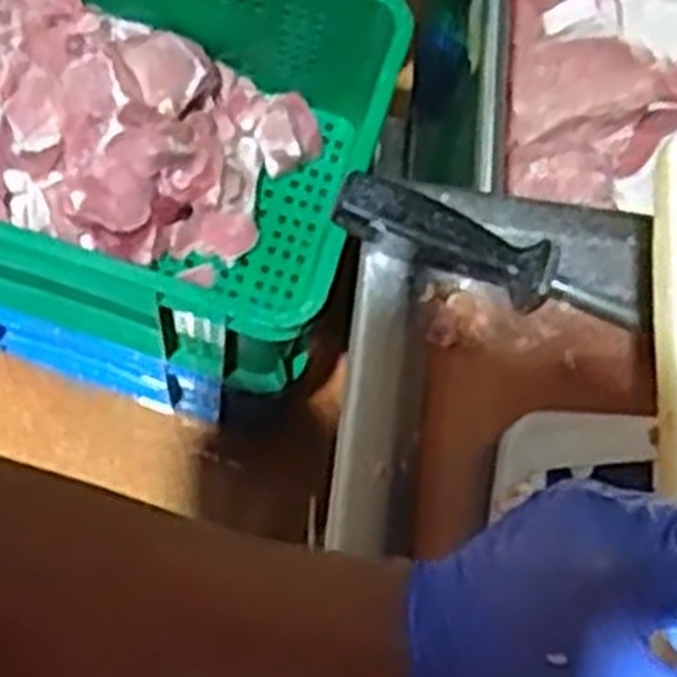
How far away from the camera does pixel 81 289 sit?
42.33 inches

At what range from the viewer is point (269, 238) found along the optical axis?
4.181 feet

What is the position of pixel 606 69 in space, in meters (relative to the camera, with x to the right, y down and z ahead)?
(0.247, -0.250, 1.050)

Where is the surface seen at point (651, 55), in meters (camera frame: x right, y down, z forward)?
(0.301, -0.275, 1.100)

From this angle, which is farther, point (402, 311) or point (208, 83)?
point (208, 83)

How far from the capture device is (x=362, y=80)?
1.268 metres

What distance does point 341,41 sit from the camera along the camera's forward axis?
1209 mm

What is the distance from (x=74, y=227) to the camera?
47.01 inches

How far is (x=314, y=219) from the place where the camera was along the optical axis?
129.3cm

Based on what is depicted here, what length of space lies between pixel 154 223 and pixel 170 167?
2.61 inches

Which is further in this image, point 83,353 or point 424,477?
point 83,353

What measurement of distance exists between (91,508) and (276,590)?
0.072 m

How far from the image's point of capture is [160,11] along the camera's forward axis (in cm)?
123.2

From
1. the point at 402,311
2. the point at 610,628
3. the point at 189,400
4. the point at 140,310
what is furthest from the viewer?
the point at 189,400

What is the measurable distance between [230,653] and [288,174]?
0.948 meters

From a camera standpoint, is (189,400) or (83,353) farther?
(189,400)

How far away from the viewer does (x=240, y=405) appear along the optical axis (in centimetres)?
148.7

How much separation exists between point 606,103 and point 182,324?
46.2 centimetres

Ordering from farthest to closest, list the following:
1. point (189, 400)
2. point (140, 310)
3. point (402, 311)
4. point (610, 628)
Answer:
point (189, 400) > point (140, 310) > point (402, 311) > point (610, 628)

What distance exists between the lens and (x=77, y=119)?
1179mm

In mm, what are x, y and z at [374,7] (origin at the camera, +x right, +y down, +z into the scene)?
(37, -341, 1145)

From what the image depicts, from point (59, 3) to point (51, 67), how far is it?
7.5cm

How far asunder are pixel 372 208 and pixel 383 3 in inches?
22.67
